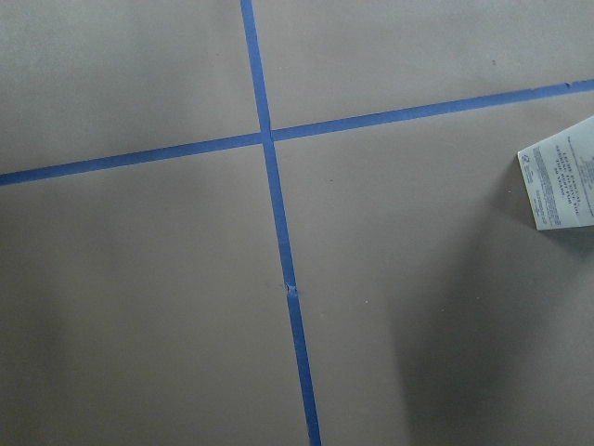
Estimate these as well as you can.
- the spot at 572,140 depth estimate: 30 centimeters
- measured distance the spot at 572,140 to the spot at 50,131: 42 centimeters
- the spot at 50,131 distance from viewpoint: 38 centimeters
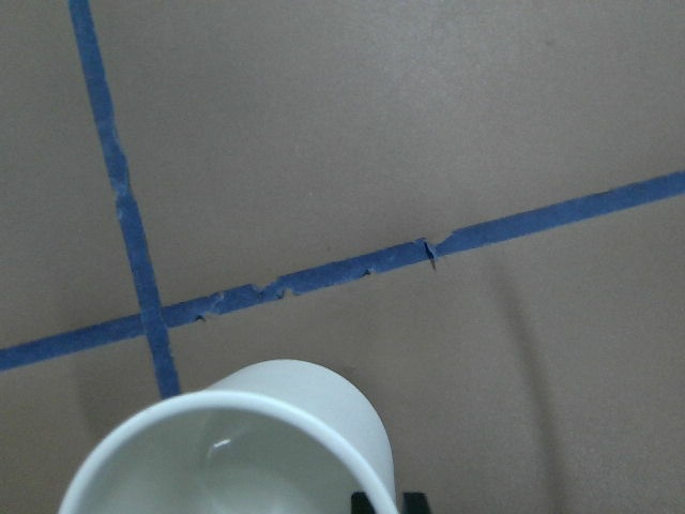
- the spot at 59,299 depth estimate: 22 centimeters
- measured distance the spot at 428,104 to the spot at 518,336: 11 centimeters
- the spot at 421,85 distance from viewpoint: 22 centimeters
